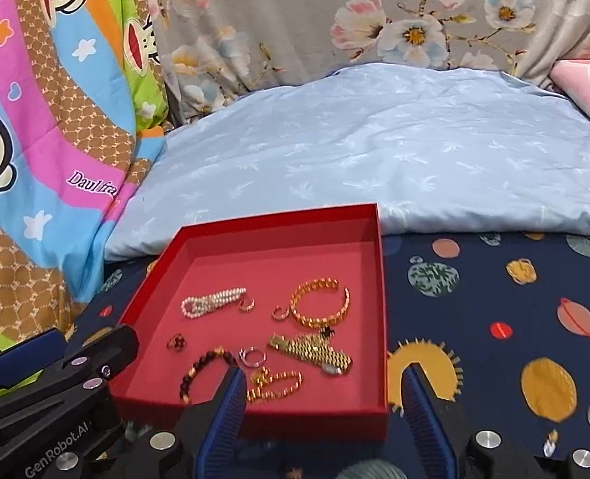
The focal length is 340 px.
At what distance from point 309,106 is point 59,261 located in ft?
2.362

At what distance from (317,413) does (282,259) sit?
0.230 m

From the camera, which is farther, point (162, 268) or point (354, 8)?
point (354, 8)

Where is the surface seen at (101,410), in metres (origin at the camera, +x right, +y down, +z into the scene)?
(-0.061, 0.050, 0.084)

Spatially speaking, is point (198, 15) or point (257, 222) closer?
point (257, 222)

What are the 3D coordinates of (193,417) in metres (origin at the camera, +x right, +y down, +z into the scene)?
(-0.030, 0.049, 0.084)

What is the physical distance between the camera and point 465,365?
22.8 centimetres

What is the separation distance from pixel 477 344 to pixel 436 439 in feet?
0.686

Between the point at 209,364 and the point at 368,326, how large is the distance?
0.478 feet

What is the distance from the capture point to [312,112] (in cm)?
82.4

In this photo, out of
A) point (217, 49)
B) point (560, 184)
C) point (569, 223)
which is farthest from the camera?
point (217, 49)

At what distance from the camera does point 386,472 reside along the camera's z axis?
17.5 centimetres

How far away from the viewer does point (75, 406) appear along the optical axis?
7.6cm

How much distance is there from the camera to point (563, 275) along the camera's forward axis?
28.1 centimetres

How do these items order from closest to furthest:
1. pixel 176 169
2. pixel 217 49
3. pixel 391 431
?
pixel 391 431 < pixel 176 169 < pixel 217 49

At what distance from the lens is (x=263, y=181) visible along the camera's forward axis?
0.513 m

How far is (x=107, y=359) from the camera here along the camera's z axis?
0.118 meters

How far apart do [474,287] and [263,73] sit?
3.341 ft

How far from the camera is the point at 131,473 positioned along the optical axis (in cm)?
5.9

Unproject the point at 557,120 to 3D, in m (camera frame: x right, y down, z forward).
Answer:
(0.618, -0.319, 0.619)

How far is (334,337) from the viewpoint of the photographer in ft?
0.930

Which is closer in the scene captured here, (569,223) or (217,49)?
(569,223)

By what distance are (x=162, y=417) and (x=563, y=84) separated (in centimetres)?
119.4
